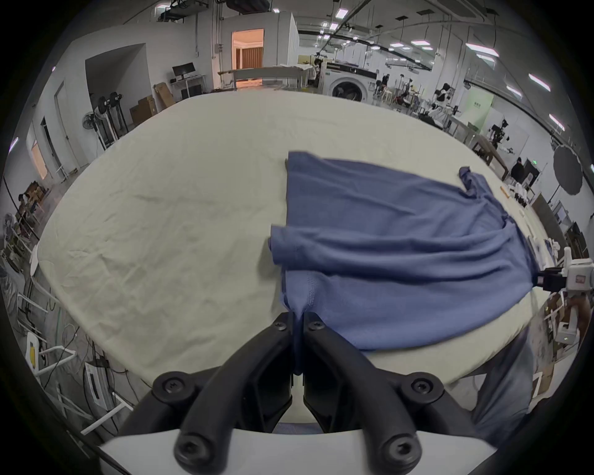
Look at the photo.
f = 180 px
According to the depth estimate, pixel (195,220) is 178 millimeters from the camera.
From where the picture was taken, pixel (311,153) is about 283 millimeters away.
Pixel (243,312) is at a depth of 136 millimeters.
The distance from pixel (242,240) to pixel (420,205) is 260 millimeters.
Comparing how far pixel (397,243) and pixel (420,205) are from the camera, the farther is pixel (420,205).
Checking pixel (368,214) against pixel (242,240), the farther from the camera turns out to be pixel (368,214).
